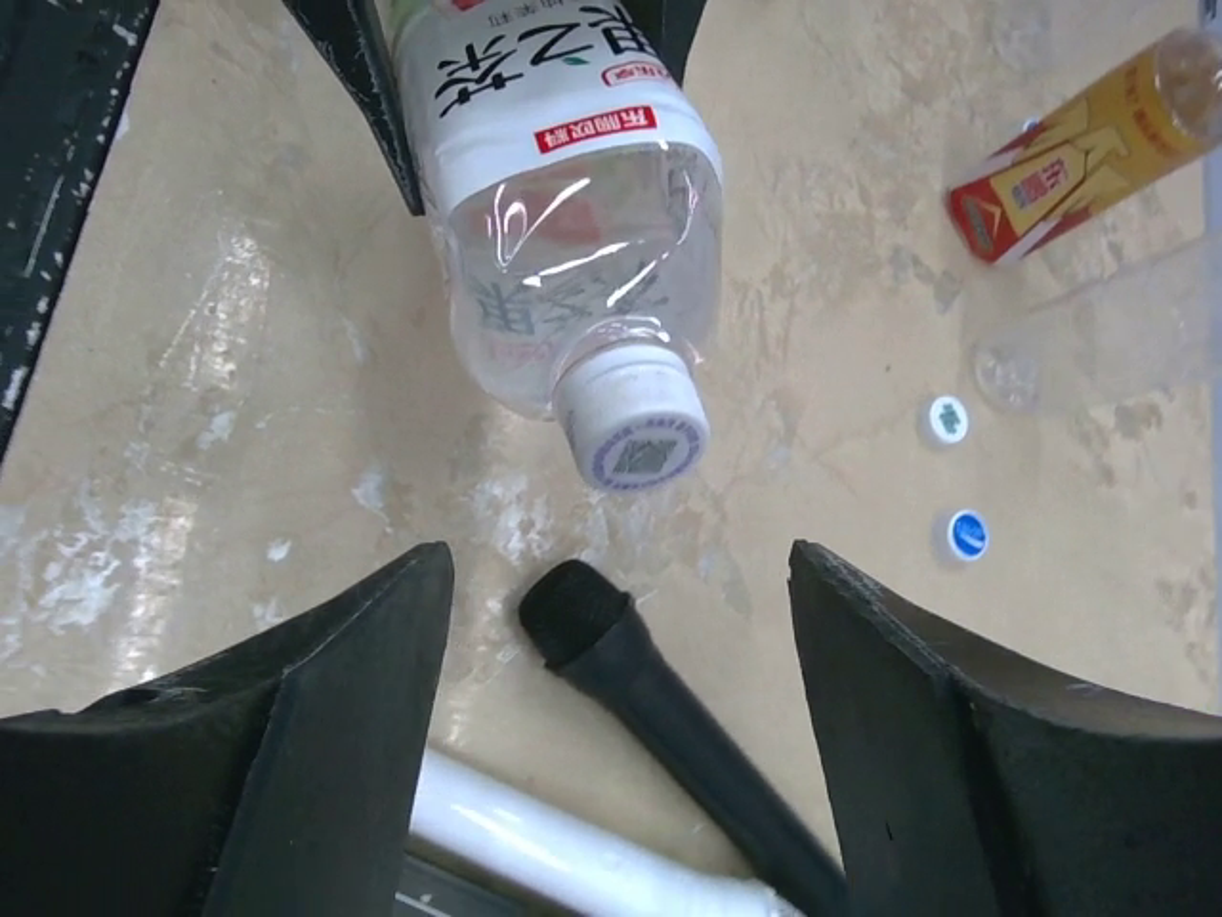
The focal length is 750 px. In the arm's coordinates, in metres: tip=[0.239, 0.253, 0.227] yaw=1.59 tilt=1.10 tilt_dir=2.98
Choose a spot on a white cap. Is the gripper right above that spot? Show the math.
White cap: at (631, 411)
Where the gripper would land: (465, 593)
Gap right in the image ≈ 0.000 m
Gap up in the image ≈ 0.029 m
Image right, in the arm's axes = (cos(yaw), sin(yaw)) = (cos(1.59), sin(1.59)) = (-0.019, 1.000)
Image up, in the arm's axes = (-sin(yaw), cos(yaw)) = (-1.000, -0.019)
Move = gap right × image right + gap up × image up = 0.000 × (-0.019, 1.000) + 0.029 × (-1.000, -0.019) = (-0.029, -0.001) m
New position = tip + move = (0.239, 0.253) + (-0.029, -0.001) = (0.210, 0.252) m
Length of the move = √((-0.029)² + (-0.001)²) = 0.029 m
Lined up (within 0.02 m)? 0.029 ≥ 0.02, so no
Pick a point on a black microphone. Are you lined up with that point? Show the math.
Black microphone: at (587, 629)
Where the gripper would land: (465, 593)
Gap right in the image ≈ 0.045 m
Gap up in the image ≈ -0.015 m
Image right, in the arm's axes = (cos(yaw), sin(yaw)) = (cos(1.59), sin(1.59)) = (-0.019, 1.000)
Image up, in the arm's axes = (-sin(yaw), cos(yaw)) = (-1.000, -0.019)
Move = gap right × image right + gap up × image up = 0.045 × (-0.019, 1.000) + (-0.015) × (-1.000, -0.019) = (0.014, 0.045) m
New position = tip + move = (0.239, 0.253) + (0.014, 0.045) = (0.253, 0.298) m
Length of the move = √(0.014² + 0.045²) = 0.047 m
Lined up (within 0.02 m)? 0.047 ≥ 0.02, so no
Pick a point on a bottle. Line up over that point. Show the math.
Bottle: at (569, 167)
Where the gripper would land: (465, 593)
Gap right in the image ≈ -0.012 m, after correcting for the viewing angle (in raw pixels, the point is right of the landing spot)
Gap up in the image ≈ 0.084 m
Image right, in the arm's axes = (cos(yaw), sin(yaw)) = (cos(1.59), sin(1.59)) = (-0.019, 1.000)
Image up, in the arm's axes = (-sin(yaw), cos(yaw)) = (-1.000, -0.019)
Move = gap right × image right + gap up × image up = -0.012 × (-0.019, 1.000) + 0.084 × (-1.000, -0.019) = (-0.084, -0.014) m
New position = tip + move = (0.239, 0.253) + (-0.084, -0.014) = (0.155, 0.239) m
Length of the move = √((-0.084)² + (-0.014)²) = 0.085 m
Lined up to begin with (within 0.02 m)? 0.085 ≥ 0.02, so no
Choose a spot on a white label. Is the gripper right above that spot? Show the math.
White label: at (516, 86)
Where the gripper would land: (465, 593)
Gap right in the image ≈ -0.022 m, after correcting for the viewing angle (in raw pixels, the point is right of the landing spot)
Gap up in the image ≈ 0.108 m
Image right, in the arm's axes = (cos(yaw), sin(yaw)) = (cos(1.59), sin(1.59)) = (-0.019, 1.000)
Image up, in the arm's axes = (-sin(yaw), cos(yaw)) = (-1.000, -0.019)
Move = gap right × image right + gap up × image up = -0.022 × (-0.019, 1.000) + 0.108 × (-1.000, -0.019) = (-0.108, -0.024) m
New position = tip + move = (0.239, 0.253) + (-0.108, -0.024) = (0.131, 0.229) m
Length of the move = √((-0.108)² + (-0.024)²) = 0.111 m
Lined up (within 0.02 m)? 0.111 ≥ 0.02, so no
